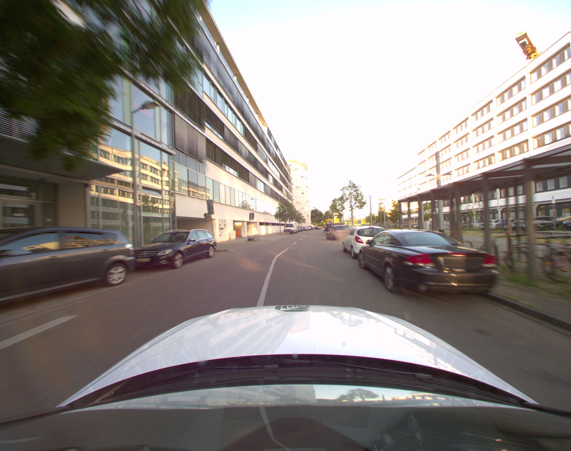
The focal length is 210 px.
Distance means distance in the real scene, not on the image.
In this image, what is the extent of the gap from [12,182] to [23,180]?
3.42 feet

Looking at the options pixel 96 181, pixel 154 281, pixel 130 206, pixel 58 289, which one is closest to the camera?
pixel 58 289

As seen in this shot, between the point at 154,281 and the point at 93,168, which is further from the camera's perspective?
the point at 154,281

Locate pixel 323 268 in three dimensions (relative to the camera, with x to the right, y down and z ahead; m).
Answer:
(1.26, 1.60, 7.80)

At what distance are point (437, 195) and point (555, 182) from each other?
34.9 m

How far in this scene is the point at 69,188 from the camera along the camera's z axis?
9.84m

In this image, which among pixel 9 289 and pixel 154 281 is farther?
pixel 154 281

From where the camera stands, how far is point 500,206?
37.2 m

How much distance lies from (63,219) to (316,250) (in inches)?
500

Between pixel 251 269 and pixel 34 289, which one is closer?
pixel 34 289

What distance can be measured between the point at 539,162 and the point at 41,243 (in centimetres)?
1111

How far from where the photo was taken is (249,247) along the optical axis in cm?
1621

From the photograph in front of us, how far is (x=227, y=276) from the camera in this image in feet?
22.4

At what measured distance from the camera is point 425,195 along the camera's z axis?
32.1 feet

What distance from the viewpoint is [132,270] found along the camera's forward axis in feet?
21.0

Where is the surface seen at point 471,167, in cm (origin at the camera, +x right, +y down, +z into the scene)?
(3817, -1176, 4469)

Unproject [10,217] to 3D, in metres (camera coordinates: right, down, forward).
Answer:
(-10.71, -0.26, 8.19)

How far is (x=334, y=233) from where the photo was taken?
21.3 metres

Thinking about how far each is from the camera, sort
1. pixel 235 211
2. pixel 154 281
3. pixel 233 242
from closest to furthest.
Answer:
pixel 154 281 < pixel 233 242 < pixel 235 211

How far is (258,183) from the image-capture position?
37.5m

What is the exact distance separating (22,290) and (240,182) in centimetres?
2567

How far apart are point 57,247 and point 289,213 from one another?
115 ft

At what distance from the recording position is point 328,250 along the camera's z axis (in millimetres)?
13231
